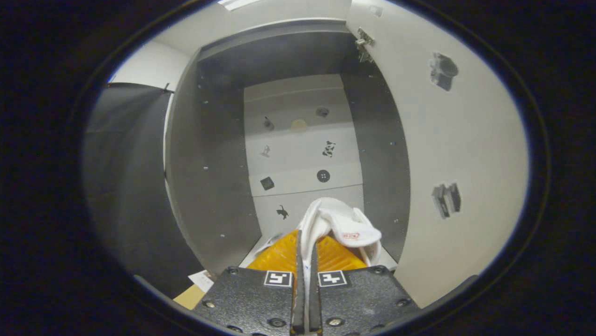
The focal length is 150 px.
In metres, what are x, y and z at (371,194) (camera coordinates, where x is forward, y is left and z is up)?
(0.352, -0.190, -0.078)

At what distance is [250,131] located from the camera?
0.45 m

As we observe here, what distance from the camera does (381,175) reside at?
0.965 ft

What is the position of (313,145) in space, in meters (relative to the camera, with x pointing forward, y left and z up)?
(0.430, -0.044, 0.074)

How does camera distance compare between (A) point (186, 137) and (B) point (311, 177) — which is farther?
(B) point (311, 177)

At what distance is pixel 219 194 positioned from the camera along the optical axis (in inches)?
11.60

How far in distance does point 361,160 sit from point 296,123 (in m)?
0.23

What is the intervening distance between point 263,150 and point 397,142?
0.36 metres

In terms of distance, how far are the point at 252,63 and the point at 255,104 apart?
17.5 centimetres

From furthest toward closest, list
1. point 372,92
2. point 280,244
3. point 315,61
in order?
point 315,61, point 372,92, point 280,244

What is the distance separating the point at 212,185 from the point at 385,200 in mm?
370

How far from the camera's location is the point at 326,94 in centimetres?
42.4

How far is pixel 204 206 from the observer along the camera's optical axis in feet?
0.77

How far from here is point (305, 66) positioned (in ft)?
1.22

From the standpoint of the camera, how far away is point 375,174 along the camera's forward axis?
32.5 cm

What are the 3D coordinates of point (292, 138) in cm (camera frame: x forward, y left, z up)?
(43.7, 1.6, 10.0)

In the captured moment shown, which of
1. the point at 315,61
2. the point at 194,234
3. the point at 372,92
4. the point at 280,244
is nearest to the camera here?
the point at 280,244

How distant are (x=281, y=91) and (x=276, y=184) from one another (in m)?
0.35

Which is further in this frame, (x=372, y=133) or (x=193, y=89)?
(x=372, y=133)

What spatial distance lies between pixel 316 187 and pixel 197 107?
1.268ft

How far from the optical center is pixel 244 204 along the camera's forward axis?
1.286ft

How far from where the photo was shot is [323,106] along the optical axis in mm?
425

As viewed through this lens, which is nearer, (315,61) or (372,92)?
(372,92)
